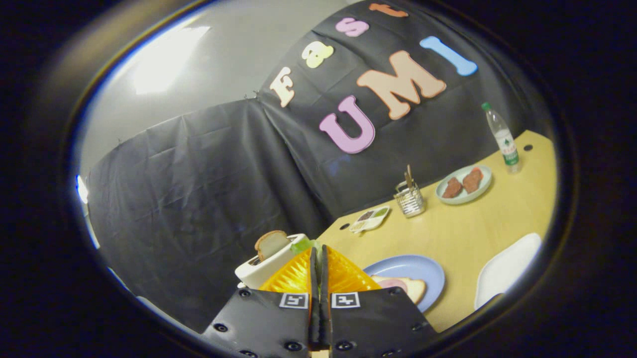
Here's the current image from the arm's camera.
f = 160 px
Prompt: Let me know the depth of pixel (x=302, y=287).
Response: 8.3 cm

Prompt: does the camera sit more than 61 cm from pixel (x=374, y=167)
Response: yes

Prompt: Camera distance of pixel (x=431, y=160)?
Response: 66.7 cm

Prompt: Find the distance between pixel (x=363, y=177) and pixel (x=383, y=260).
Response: 69.3 cm

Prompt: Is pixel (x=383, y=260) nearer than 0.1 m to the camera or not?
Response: no

